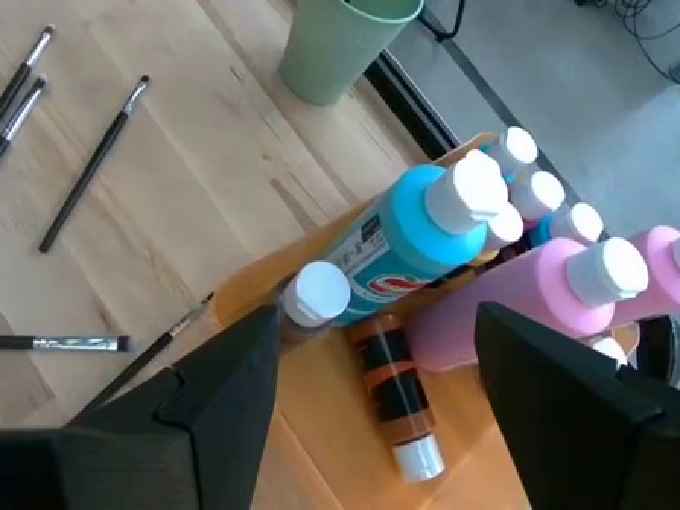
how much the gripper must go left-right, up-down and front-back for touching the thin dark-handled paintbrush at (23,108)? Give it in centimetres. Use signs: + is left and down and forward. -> [20.6, -2.3, 21.2]
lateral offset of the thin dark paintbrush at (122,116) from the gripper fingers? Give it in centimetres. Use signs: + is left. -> 15.5
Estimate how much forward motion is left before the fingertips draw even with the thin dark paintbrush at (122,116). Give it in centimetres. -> 23.4
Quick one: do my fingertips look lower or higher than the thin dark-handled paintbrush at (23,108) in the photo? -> lower
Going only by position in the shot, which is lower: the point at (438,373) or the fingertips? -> the point at (438,373)
